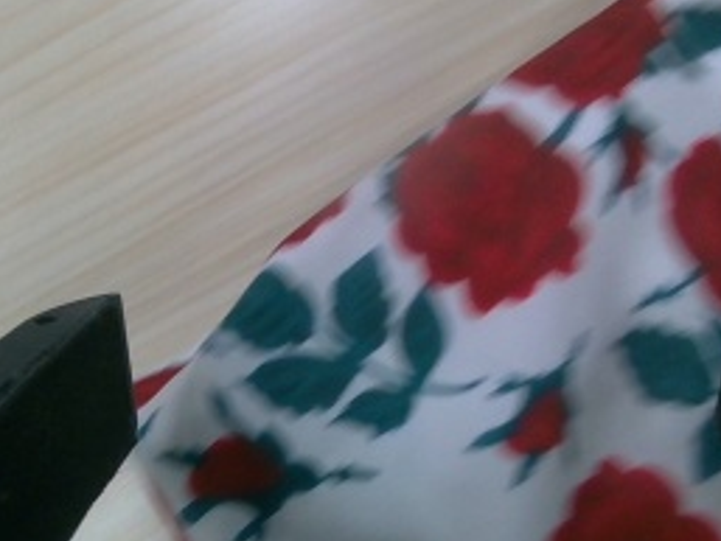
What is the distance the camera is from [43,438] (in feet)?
0.23

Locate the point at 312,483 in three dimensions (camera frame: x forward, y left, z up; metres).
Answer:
(0.111, 0.009, -0.039)

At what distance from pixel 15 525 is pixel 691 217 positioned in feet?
0.43

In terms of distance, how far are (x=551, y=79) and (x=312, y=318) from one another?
85 millimetres

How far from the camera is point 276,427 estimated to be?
116 mm

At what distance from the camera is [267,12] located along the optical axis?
0.580 feet

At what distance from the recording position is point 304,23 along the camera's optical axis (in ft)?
0.57

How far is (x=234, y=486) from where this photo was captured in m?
0.11

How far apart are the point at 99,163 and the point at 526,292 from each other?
0.12m

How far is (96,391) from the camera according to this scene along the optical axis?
0.260 ft

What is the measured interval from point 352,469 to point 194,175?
3.38 inches

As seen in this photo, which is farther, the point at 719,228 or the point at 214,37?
the point at 214,37

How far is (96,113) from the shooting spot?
171 mm

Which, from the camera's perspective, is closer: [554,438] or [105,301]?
[105,301]

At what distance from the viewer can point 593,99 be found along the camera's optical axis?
0.15 metres

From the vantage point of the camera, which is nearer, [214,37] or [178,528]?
[178,528]

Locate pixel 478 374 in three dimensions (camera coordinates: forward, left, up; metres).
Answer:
(0.127, -0.025, -0.022)

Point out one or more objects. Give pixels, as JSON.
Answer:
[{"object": "cloth", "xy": [612, 332]}]
